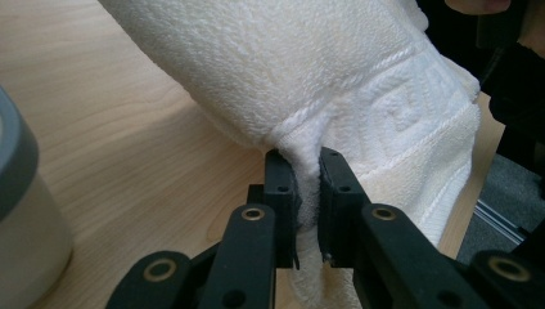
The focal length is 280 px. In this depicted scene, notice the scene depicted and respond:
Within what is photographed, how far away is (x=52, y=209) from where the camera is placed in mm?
124

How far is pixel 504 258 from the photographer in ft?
0.184

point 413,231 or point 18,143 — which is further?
point 18,143

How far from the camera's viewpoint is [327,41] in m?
0.098

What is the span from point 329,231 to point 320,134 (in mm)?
36

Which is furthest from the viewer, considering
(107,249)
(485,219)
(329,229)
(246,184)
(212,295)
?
(485,219)

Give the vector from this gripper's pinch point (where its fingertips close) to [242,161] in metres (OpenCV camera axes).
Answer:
(-0.033, -0.001, 0.100)

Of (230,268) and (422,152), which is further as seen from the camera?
(422,152)

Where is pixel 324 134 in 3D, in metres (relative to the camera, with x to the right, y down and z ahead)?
(0.020, -0.007, 0.107)

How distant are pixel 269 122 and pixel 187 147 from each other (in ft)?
0.432

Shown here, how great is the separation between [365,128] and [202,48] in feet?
0.237

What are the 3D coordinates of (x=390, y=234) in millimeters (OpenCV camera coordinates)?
(27, 18, 62)

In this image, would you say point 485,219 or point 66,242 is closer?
point 66,242

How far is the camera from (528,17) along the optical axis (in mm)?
189

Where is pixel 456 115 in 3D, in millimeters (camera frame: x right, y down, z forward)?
(99, -20, 147)

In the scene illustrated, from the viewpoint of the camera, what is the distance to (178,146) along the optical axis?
208 mm

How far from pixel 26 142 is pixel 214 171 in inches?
4.64

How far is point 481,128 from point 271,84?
1.082 ft

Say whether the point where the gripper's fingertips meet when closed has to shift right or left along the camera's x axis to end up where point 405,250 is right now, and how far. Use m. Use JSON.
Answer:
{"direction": "right", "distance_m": 0.017}

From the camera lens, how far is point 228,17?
8.3 cm

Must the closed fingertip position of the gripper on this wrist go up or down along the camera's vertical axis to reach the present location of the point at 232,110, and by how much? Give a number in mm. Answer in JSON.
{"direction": "up", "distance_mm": 21}

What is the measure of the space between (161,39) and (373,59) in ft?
0.272

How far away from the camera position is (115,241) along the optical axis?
158mm

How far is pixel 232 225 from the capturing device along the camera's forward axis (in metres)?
0.067

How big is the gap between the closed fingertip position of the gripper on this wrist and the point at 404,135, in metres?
0.053

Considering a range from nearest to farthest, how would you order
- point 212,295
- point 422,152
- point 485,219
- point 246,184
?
point 212,295
point 422,152
point 246,184
point 485,219

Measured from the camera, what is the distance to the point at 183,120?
0.736 ft
